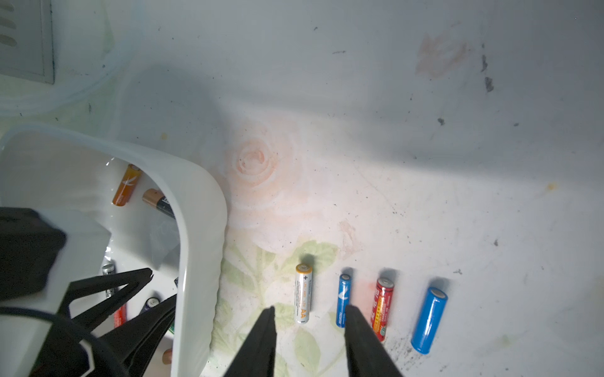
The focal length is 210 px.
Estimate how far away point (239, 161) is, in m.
0.185
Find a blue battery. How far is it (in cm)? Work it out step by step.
Position in the image: (435, 303)
Opposite edges: (418, 352), (439, 289)
Size in pixels = sqrt((439 - 418)**2 + (352 - 289)**2) = 66 px
Actual size ~ 5.2 cm
Depth = focal length * actual size / size in pixels = 210 * 5.2 / 66 = 16.5 cm
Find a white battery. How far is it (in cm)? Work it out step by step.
Position in the image: (303, 286)
Opposite edges: (301, 323), (304, 263)
Size in pixels = sqrt((304 - 301)**2 + (323 - 263)**2) = 60 px
Actual size ~ 5.0 cm
Depth = focal length * actual size / size in pixels = 210 * 5.0 / 60 = 17.5 cm
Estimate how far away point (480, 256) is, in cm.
15.9
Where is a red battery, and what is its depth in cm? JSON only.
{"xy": [384, 287], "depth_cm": 16.8}
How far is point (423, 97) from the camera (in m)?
0.147
